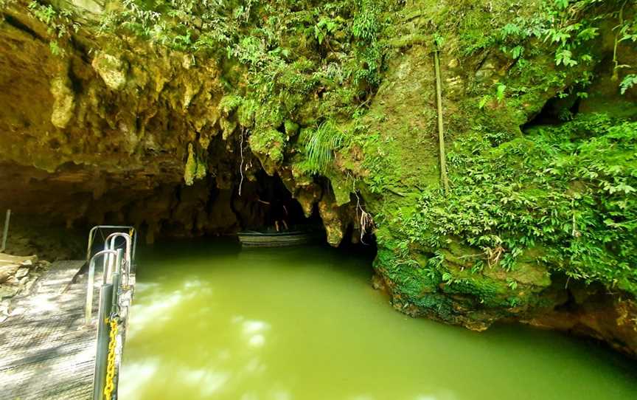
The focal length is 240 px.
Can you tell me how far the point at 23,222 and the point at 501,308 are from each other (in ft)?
36.7

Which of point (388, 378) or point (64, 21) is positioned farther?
point (64, 21)

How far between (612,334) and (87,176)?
36.4ft

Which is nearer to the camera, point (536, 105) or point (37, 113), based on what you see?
point (536, 105)

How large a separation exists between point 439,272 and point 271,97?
4.09m

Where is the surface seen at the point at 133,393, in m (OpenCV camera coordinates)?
(-1.87, 1.96, 2.45)

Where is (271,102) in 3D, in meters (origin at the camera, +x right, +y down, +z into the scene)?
(-0.89, -1.83, 4.59)

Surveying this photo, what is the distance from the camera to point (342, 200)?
4.48 metres

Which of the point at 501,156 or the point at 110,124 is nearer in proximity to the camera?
the point at 501,156

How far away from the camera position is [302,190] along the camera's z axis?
5488 mm

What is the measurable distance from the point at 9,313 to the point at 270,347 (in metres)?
3.05

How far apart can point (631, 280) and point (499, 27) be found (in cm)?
340

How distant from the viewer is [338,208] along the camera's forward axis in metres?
5.43

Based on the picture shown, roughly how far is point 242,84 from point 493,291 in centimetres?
529

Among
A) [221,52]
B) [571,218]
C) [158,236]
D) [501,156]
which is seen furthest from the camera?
[158,236]

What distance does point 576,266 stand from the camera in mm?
2682

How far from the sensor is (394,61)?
425cm

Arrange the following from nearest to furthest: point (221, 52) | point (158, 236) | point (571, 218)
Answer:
point (571, 218) → point (221, 52) → point (158, 236)

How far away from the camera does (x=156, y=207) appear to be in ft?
30.8

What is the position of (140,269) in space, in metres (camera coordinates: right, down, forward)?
(-4.47, 1.73, 6.09)

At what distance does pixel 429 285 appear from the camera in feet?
11.7

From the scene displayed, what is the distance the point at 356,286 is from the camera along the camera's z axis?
5.20 meters

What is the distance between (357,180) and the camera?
169 inches
